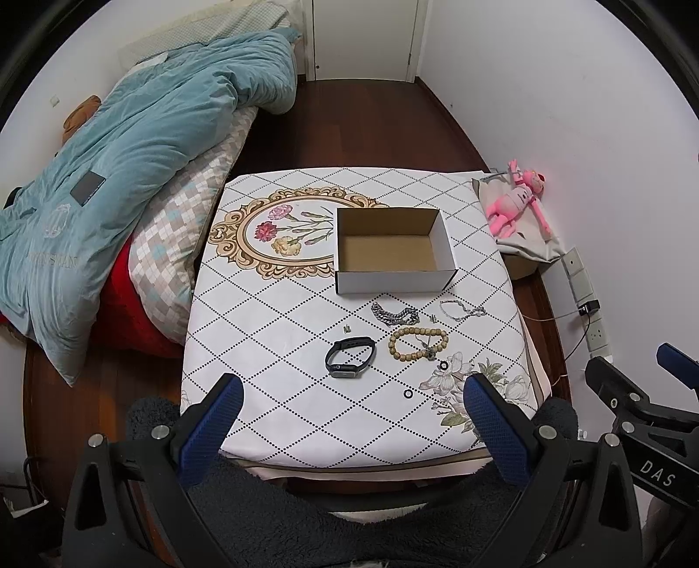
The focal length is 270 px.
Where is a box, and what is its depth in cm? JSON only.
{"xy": [387, 249], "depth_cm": 45.3}
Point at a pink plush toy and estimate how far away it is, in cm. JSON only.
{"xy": [527, 184], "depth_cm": 76.8}
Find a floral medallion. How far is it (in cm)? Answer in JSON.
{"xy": [280, 235], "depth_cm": 46.1}
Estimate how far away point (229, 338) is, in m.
0.38
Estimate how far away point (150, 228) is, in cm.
41.2
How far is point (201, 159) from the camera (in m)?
0.53
